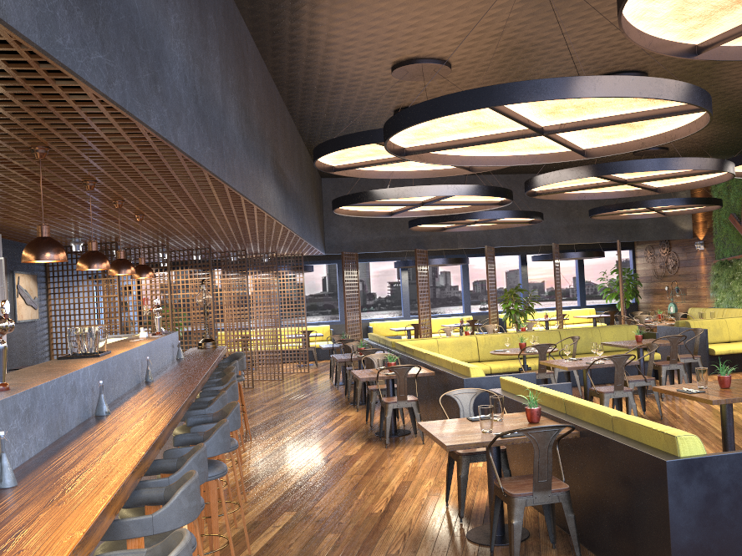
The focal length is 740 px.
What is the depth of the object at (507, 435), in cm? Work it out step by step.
Opposite edges: (492, 434), (523, 434)
Actual span: about 20.4 cm
Span in pixels = 523 - 492 = 31 px
Distance from the camera = focal length * actual span / span in pixels = 740 * 20.4 / 31 = 487.0 cm
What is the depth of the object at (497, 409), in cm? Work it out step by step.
Opposite edges: (496, 394), (497, 421)
Actual span: about 19.9 cm
Span in pixels = sqrt((497 - 496)^2 + (421 - 394)^2) = 27 px
Distance from the camera = focal length * actual span / span in pixels = 740 * 19.9 / 27 = 545.4 cm
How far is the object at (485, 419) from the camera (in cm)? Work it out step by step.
Opposite edges: (485, 405), (485, 433)
Actual span: about 19.2 cm
Span in pixels = 433 - 405 = 28 px
Distance from the camera = focal length * actual span / span in pixels = 740 * 19.2 / 28 = 507.4 cm
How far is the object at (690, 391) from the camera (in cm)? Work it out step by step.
Opposite edges: (676, 389), (704, 392)
Actual span: about 24.4 cm
Span in pixels = sqrt((704 - 676)^2 + (392 - 389)^2) = 28 px
Distance from the camera = focal length * actual span / span in pixels = 740 * 24.4 / 28 = 644.9 cm
